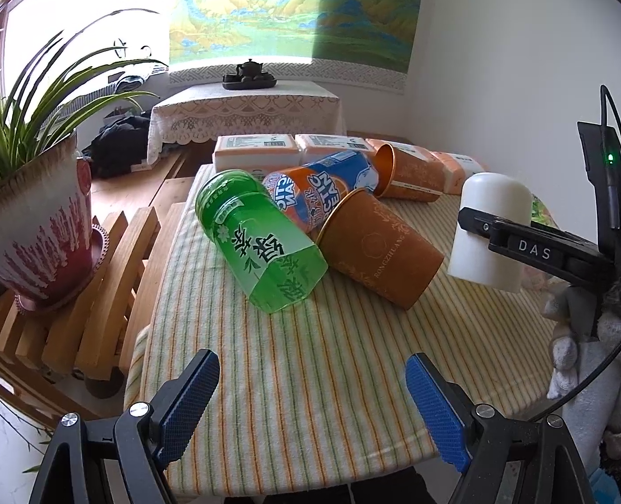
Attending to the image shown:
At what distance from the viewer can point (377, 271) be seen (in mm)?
192

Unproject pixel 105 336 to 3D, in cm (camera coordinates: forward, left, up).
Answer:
(18.9, 18.8, -7.2)

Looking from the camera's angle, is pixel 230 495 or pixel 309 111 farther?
pixel 309 111

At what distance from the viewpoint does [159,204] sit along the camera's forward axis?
2.795 feet

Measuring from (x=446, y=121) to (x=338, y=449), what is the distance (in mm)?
1662

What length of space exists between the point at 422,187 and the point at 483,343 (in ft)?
0.693

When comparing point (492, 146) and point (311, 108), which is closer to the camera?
point (311, 108)

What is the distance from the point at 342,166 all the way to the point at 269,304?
16.0cm

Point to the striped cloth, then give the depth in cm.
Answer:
(312, 374), 16.6 cm

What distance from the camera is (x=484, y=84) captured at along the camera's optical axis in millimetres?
953

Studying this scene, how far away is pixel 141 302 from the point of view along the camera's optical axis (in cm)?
21.8

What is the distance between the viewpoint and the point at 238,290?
21.4 centimetres

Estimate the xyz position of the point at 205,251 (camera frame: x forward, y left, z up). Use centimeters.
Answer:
(24.4, 9.9, 0.2)

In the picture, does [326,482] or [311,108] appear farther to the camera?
[311,108]

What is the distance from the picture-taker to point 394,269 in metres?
0.187

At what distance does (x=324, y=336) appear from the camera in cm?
19.0

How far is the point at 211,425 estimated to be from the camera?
0.131 meters

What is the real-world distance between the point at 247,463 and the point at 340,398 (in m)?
0.071
